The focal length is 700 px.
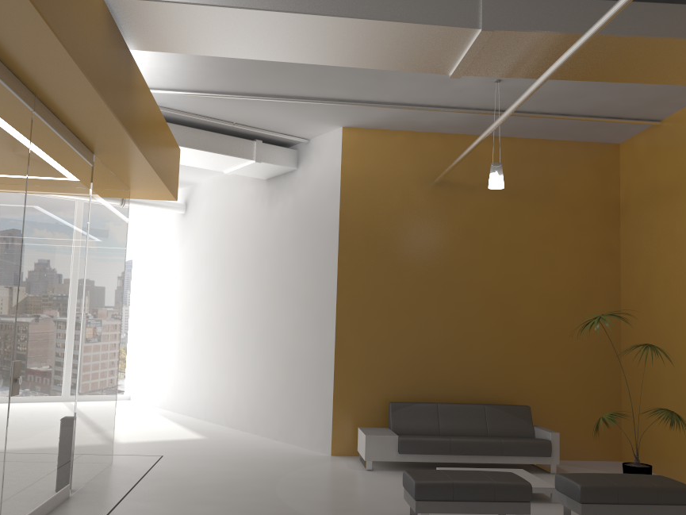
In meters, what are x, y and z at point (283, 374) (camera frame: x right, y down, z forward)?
(-0.89, 1.76, 10.53)

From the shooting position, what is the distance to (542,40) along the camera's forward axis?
5.75 metres

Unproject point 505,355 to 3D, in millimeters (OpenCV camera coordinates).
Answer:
(2248, 1349, 9723)

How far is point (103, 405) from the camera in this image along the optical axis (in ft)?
25.4

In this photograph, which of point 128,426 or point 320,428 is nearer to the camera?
point 320,428

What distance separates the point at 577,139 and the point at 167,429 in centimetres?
772

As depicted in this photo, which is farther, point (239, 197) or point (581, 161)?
point (239, 197)

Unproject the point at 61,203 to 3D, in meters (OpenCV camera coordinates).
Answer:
(-2.40, -0.46, 6.00)

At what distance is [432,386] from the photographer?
958 cm

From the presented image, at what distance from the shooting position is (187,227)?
14.1 metres

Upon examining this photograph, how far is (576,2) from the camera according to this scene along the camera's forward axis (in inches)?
222

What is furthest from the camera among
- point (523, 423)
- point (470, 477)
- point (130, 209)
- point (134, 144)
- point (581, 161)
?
point (130, 209)

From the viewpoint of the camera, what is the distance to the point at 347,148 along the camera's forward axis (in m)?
9.83

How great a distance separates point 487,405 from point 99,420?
4.84 meters

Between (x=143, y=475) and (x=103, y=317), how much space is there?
1.79 m

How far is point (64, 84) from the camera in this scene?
16.3ft

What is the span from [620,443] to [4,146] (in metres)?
8.59

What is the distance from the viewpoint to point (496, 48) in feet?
19.4

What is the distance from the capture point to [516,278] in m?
9.86

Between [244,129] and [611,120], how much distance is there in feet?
16.3

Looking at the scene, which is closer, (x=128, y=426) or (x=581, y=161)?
(x=581, y=161)

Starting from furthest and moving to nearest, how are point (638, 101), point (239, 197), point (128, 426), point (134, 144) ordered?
1. point (239, 197)
2. point (128, 426)
3. point (638, 101)
4. point (134, 144)

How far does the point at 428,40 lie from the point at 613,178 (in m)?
5.44
